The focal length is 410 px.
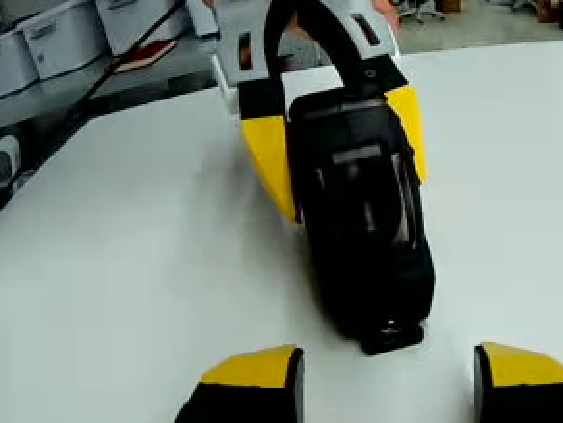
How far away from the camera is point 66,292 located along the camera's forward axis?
22.9cm

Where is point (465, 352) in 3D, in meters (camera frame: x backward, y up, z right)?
(-0.139, -0.057, 0.067)

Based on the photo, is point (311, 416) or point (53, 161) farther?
point (53, 161)

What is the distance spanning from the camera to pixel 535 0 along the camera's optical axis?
12.055 ft

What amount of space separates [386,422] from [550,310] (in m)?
0.082

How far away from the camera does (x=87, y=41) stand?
124.5cm

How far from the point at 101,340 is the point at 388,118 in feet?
0.576

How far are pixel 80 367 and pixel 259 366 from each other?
13.0cm

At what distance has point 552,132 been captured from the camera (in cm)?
24.9

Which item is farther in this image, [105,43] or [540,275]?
[105,43]

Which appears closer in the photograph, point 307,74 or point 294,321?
point 294,321

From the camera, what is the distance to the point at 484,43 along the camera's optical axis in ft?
9.890

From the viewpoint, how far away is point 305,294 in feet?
0.618

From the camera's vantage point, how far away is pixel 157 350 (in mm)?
179

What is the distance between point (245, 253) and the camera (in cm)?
22.5

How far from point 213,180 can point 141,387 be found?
0.174 metres

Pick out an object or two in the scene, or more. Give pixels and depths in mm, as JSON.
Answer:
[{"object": "tape measure", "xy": [367, 209], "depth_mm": 127}]

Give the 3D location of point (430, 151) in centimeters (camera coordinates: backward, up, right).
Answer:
(-26.7, 4.1, 10.3)
